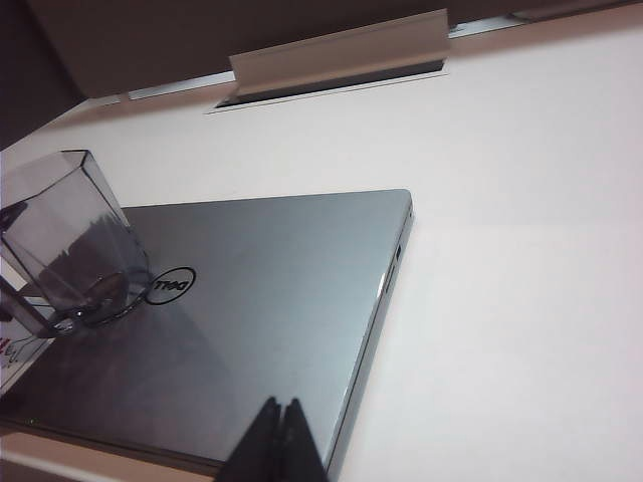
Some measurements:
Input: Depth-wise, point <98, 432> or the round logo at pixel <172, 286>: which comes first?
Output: point <98, 432>
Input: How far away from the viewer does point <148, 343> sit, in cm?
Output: 29.0 centimetres
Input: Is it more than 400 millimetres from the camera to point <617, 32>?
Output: yep
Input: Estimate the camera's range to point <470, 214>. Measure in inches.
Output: 13.6 inches
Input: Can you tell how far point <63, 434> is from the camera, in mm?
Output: 251 millimetres
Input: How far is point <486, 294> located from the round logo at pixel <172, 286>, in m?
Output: 0.218 metres
